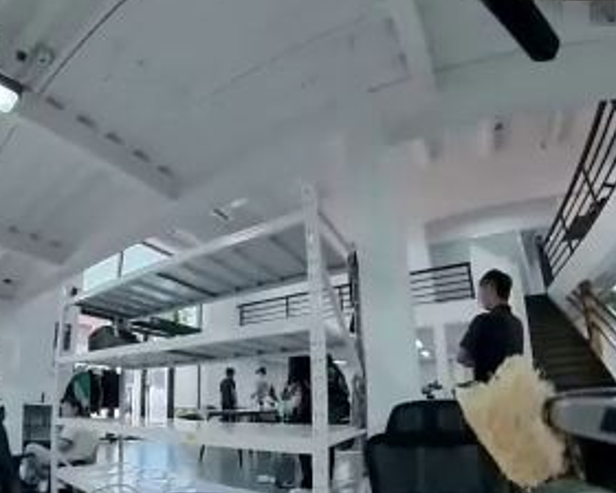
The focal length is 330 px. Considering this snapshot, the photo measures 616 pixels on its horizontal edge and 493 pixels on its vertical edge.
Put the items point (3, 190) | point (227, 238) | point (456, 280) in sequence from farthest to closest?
point (456, 280)
point (3, 190)
point (227, 238)

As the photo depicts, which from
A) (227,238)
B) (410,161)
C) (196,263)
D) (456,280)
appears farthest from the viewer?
(410,161)

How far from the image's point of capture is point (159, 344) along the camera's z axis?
1425 mm

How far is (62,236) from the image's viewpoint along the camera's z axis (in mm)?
3196

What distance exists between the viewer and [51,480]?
4.753 ft

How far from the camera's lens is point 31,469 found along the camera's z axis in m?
1.619

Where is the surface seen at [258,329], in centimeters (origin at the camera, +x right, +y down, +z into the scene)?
(-18.7, 31.1, 123.4)

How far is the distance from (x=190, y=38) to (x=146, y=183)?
1.121 metres

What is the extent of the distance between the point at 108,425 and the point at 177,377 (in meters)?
5.855

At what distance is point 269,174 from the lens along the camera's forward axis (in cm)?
226.6

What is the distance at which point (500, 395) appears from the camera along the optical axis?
22.1 cm

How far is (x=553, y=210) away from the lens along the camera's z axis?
677.4 centimetres

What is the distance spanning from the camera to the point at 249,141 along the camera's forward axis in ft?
7.956

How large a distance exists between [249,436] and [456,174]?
795.7 centimetres

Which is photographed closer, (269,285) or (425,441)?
(425,441)

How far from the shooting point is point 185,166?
2.569 meters

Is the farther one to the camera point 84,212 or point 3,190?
point 84,212

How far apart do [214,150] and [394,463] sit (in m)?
2.313

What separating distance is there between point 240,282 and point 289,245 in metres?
0.552

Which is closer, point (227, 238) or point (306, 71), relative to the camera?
point (227, 238)

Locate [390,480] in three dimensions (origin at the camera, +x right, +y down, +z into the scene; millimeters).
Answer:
(353, 886, 1078)

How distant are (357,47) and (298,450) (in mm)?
1990

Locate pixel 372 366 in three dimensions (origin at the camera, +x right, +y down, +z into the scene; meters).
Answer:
(0.308, 0.535, 1.450)
